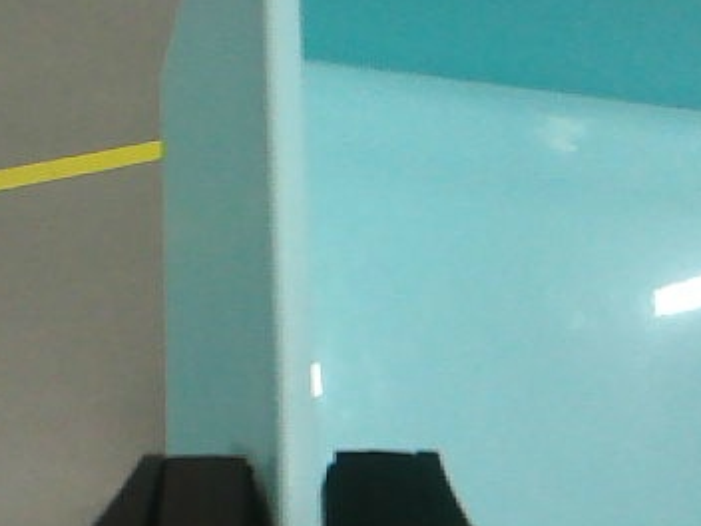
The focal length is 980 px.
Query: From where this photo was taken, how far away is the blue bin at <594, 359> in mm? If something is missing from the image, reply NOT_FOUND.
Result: 244 mm
